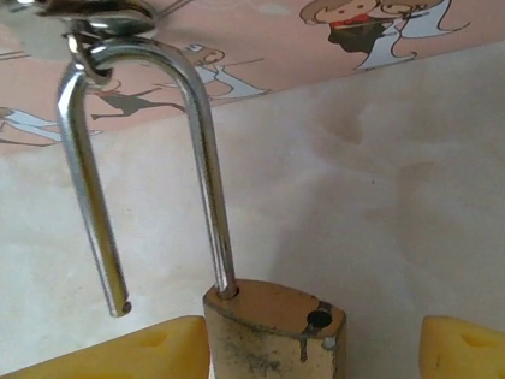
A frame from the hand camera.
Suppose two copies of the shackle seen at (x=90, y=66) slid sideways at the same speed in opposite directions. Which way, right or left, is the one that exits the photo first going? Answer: left
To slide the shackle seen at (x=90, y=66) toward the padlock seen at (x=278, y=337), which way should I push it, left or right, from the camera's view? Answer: right
